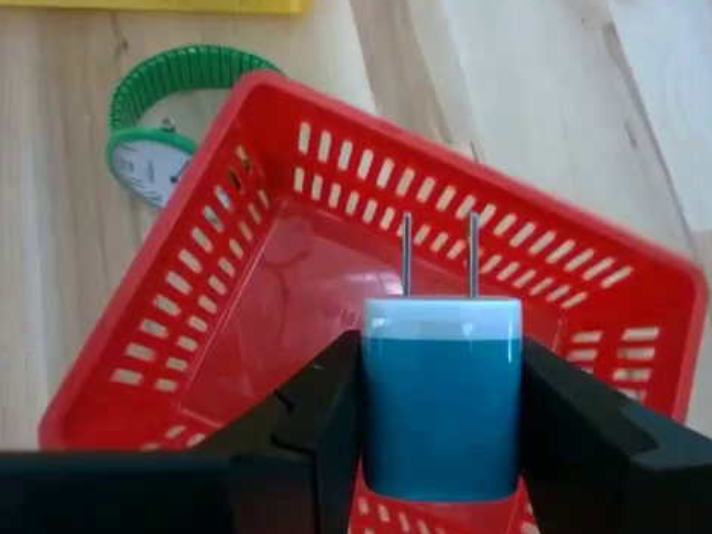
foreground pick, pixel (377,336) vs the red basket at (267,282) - Pixel (377,336)
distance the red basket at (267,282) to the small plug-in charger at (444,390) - 4.4 inches
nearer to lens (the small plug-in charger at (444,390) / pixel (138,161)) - The small plug-in charger at (444,390)
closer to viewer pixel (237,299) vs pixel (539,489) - Pixel (539,489)
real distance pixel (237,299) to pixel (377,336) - 4.1 inches
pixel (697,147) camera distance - 8.8 inches
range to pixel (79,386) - 4.6 inches
